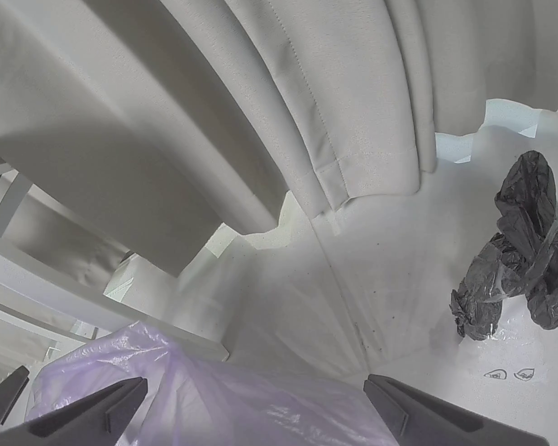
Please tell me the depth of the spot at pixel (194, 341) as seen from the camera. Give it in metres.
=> 0.264 metres
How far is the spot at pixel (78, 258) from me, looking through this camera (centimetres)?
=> 48.9 centimetres
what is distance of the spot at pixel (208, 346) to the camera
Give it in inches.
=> 11.1 inches
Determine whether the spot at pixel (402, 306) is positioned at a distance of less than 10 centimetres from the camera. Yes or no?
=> no
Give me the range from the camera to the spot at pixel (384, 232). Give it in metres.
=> 0.334 metres
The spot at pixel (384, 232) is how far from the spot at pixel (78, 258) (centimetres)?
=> 70.8 centimetres
